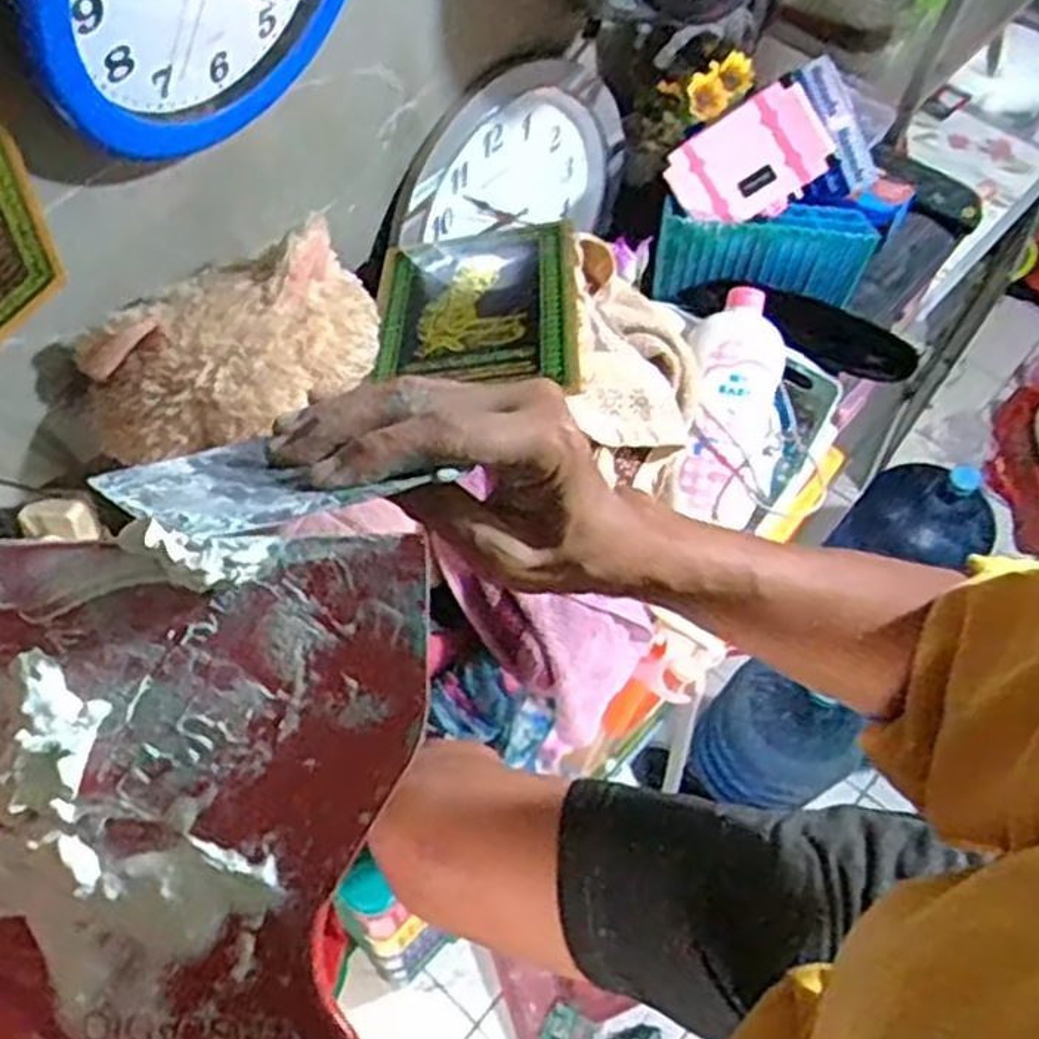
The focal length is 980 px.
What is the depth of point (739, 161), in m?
1.077
